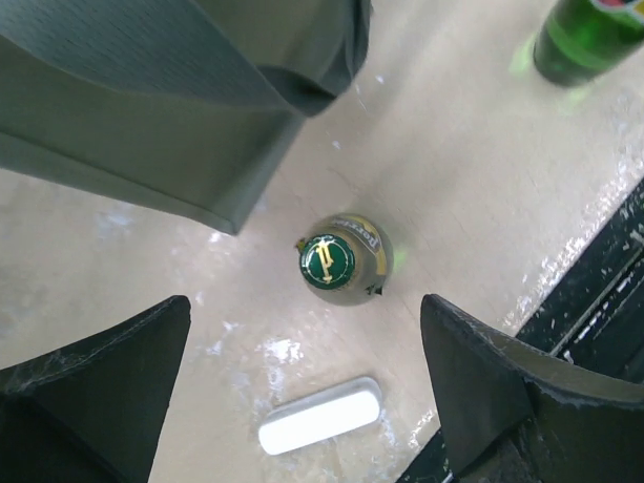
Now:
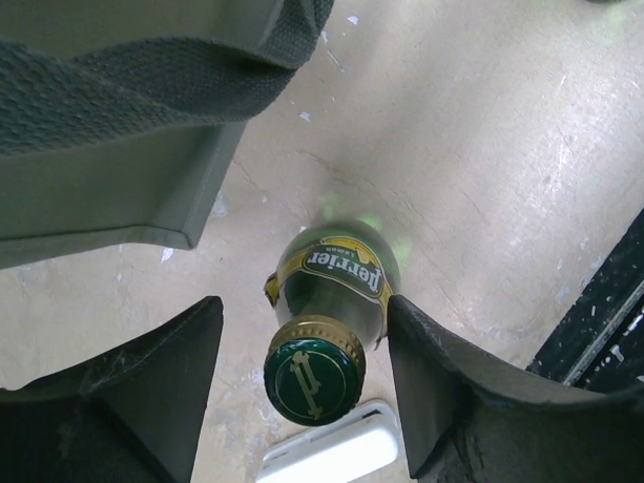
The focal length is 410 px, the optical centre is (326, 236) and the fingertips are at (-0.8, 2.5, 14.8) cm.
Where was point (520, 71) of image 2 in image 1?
[501, 128]
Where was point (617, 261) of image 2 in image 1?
[573, 285]
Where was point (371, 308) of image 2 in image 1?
[369, 255]
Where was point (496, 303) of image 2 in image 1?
[471, 304]
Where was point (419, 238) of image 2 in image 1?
[414, 246]
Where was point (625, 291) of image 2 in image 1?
[579, 310]
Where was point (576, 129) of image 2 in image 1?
[541, 174]
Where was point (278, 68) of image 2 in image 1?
[327, 94]
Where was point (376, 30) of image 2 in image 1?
[396, 88]
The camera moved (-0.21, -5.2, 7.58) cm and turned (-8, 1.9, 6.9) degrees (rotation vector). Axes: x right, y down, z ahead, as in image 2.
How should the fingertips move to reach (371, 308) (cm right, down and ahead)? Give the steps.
In image 1: (369, 255)
Lens distortion: small
Without the rotation = (369, 255) rotated by (8, -1.9, -6.9) degrees = (354, 193)
Disparity in y = 193 - 308 = -115 px
Pixels from centre = 193 - 236 = -43 px
Depth = (focal length · move down - pixels from centre · move ahead) / disparity = (410 · (-5.2) - (-43) · 7.58) / (-115) = (-2132 - (-325.94)) / (-115) = -1806.06 / (-115) = 15.7 cm
Right of the camera = (x - centre x) · depth / focal length = (371 - 326) · 15.7 / 410 = 1.7 cm
Down from the camera = (y - centre y) · depth / focal length = (308 - 236) · 15.7 / 410 = 2.8 cm
From the fingertips = (right, down, depth) - fingertips = (1.7, 2.8, 15.7) - (-0.8, 2.5, 14.8) = (2.5, 0.3, 0.9) cm
Would the fingertips close on that exact spot? maybe
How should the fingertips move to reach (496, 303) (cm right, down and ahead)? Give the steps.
In image 1: (471, 304)
Lens distortion: small
Without the rotation = (471, 304) rotated by (8, -1.9, -6.9) degrees = (458, 229)
Disparity in y = 229 - 303 = -74 px
Pixels from centre = 229 - 236 = -7 px
Depth = (focal length · move down - pixels from centre · move ahead) / disparity = (410 · (-5.2) - (-7) · 7.58) / (-74) = (-2132 - (-53.06)) / (-74) = -2078.94 / (-74) = 28.1 cm
Right of the camera = (x - centre x) · depth / focal length = (496 - 326) · 28.1 / 410 = 11.7 cm
Down from the camera = (y - centre y) · depth / focal length = (303 - 236) · 28.1 / 410 = 4.6 cm
From the fingertips = (right, down, depth) - fingertips = (11.7, 4.6, 28.1) - (-0.8, 2.5, 14.8) = (12.5, 2.1, 13.3) cm
Would the fingertips close on that exact spot? no
